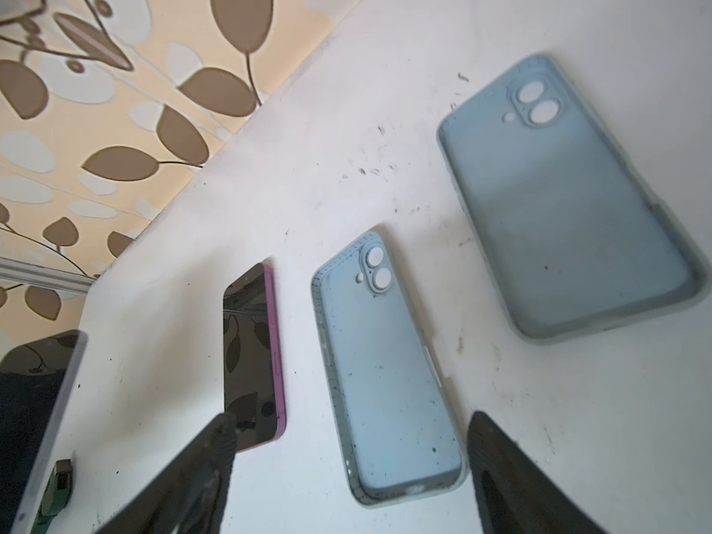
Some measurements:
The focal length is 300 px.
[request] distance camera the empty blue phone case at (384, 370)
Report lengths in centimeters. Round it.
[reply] 19 cm
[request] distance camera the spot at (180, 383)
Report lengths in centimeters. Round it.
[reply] 34 cm
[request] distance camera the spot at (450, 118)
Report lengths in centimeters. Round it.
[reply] 21 cm
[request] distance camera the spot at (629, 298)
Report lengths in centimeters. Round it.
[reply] 13 cm
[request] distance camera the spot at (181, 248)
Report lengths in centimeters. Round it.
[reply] 45 cm
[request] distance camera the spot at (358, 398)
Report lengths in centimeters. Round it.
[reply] 20 cm
